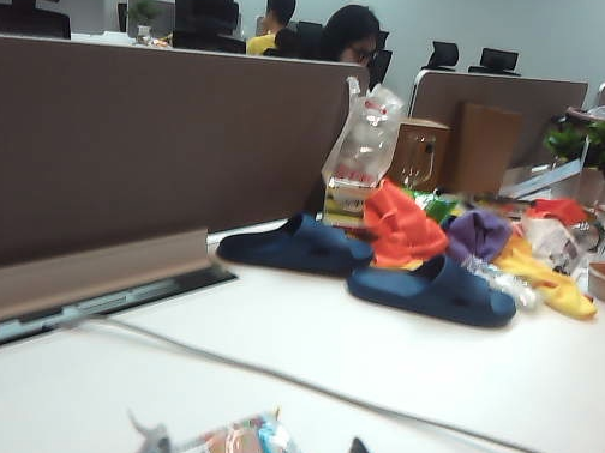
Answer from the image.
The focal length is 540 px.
- Give me the direct distance from pixel <217, 16> to pixel <193, 218>. Measure in cm.
- 328.9 centimeters
- Estimate how far pixel <467, 287> lies from pixel <342, 409> in the physical scene. Measure in cm.
- 34.2 centimeters
- Distance from pixel <265, 357> to pixel <157, 301>? Measure in cm.
- 20.1 centimeters
- Could you estimate how far pixel <265, 357> is from the camera? Measure in cm.
- 70.7 centimeters
